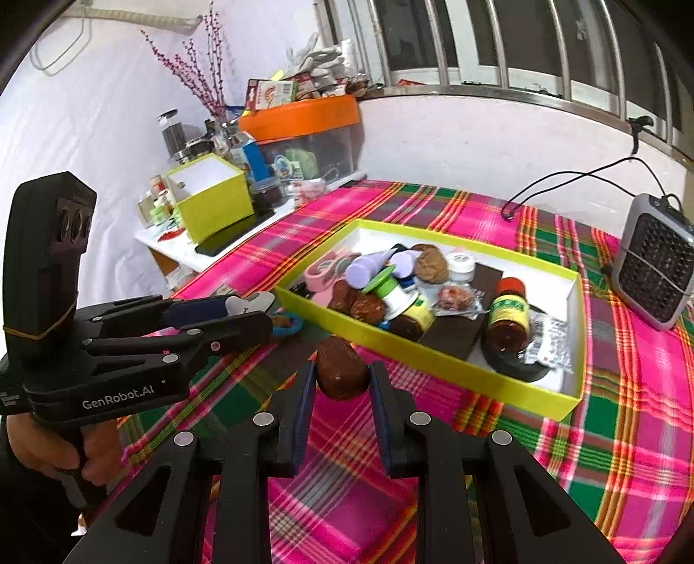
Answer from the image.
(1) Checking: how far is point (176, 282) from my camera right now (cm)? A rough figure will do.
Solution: 90 cm
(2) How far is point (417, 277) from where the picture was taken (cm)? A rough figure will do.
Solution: 23 cm
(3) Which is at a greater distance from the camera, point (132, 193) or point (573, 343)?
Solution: point (132, 193)
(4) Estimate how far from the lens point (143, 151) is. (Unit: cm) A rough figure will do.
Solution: 68 cm
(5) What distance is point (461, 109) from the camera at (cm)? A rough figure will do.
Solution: 44 cm
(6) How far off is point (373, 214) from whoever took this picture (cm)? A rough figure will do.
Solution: 43 cm
